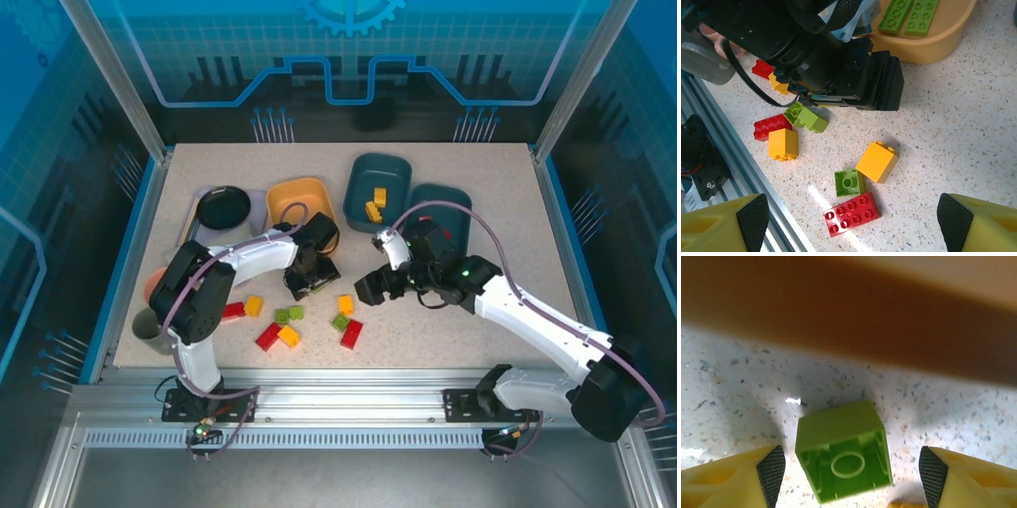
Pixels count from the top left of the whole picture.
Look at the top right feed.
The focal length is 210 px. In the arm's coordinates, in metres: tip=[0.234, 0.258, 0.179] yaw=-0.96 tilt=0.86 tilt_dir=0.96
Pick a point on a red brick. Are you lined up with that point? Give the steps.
Red brick: pixel (852, 214)
Where the gripper would land if it went straight down: (906, 200)
Offset right in the picture ≈ -0.061 m
Offset up in the picture ≈ -0.014 m
Picture right, in the arm's axes = (cos(yaw), sin(yaw)) = (cos(-0.96), sin(-0.96)) = (0.574, -0.819)
Picture up, in the arm's axes = (-sin(yaw), cos(yaw)) = (0.819, 0.574)
Move = offset right × picture right + offset up × picture up = -0.061 × (0.574, -0.819) + (-0.014) × (0.819, 0.574) = (-0.046, 0.042) m
New position = tip + move = (0.234, 0.258) + (-0.046, 0.042) = (0.188, 0.300) m
Distance to move = √((-0.046)² + 0.042²) = 0.062 m
Lined up (within 0.02 m)? 0.062 ≥ 0.02, so no
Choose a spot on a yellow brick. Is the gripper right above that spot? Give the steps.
Yellow brick: pixel (878, 162)
Where the gripper would land if it went straight down: (906, 200)
Offset right in the picture ≈ -0.024 m
Offset up in the picture ≈ 0.042 m
Picture right, in the arm's axes = (cos(yaw), sin(yaw)) = (cos(-0.96), sin(-0.96)) = (0.574, -0.819)
Picture up, in the arm's axes = (-sin(yaw), cos(yaw)) = (0.819, 0.574)
Move = offset right × picture right + offset up × picture up = -0.024 × (0.574, -0.819) + 0.042 × (0.819, 0.574) = (0.021, 0.044) m
New position = tip + move = (0.234, 0.258) + (0.021, 0.044) = (0.255, 0.302) m
Distance to move = √(0.021² + 0.044²) = 0.049 m
Lined up (within 0.02 m)? 0.049 ≥ 0.02, so no
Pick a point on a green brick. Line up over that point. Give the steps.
Green brick: pixel (849, 182)
Where the gripper would land if it went straight down: (906, 200)
Offset right in the picture ≈ -0.066 m
Offset up in the picture ≈ 0.022 m
Picture right, in the arm's axes = (cos(yaw), sin(yaw)) = (cos(-0.96), sin(-0.96)) = (0.574, -0.819)
Picture up, in the arm's axes = (-sin(yaw), cos(yaw)) = (0.819, 0.574)
Move = offset right × picture right + offset up × picture up = -0.066 × (0.574, -0.819) + 0.022 × (0.819, 0.574) = (-0.020, 0.067) m
New position = tip + move = (0.234, 0.258) + (-0.020, 0.067) = (0.214, 0.325) m
Distance to move = √((-0.020)² + 0.067²) = 0.070 m
Lined up before the move (within 0.02 m)? 0.070 ≥ 0.02, so no
